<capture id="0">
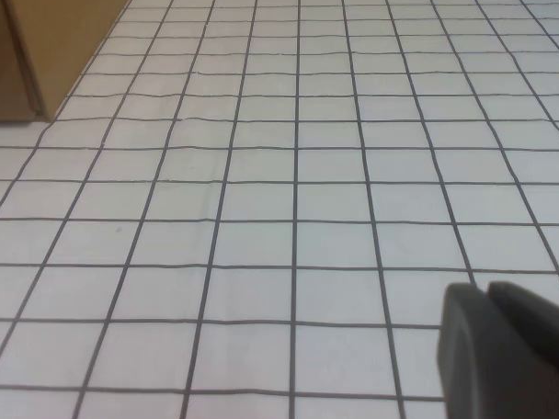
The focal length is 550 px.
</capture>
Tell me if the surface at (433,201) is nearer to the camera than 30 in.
Yes
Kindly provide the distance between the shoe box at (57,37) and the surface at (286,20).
9.6 in
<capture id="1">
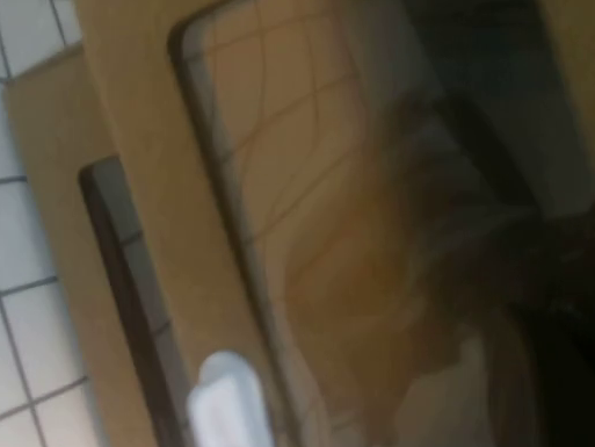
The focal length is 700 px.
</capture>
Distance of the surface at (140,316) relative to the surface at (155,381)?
1.1 in
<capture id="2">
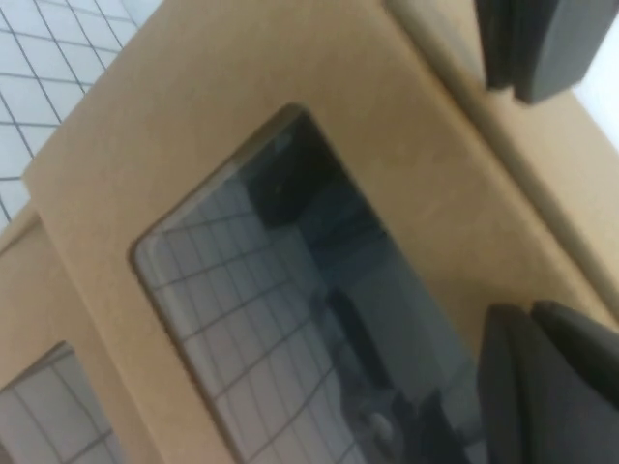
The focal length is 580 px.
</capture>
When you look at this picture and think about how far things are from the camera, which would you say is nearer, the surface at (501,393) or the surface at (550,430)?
The surface at (550,430)
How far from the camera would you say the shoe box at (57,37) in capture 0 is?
17.1 in
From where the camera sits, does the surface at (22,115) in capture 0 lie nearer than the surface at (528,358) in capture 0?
No
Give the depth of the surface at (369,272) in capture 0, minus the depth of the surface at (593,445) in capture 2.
9.4 in
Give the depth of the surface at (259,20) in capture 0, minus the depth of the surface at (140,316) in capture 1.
11.1 in
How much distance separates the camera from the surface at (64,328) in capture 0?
11.0 in
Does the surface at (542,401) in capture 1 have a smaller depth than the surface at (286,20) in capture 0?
Yes
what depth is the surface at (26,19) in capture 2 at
21.3 in
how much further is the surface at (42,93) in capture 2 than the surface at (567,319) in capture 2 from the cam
15.4 in
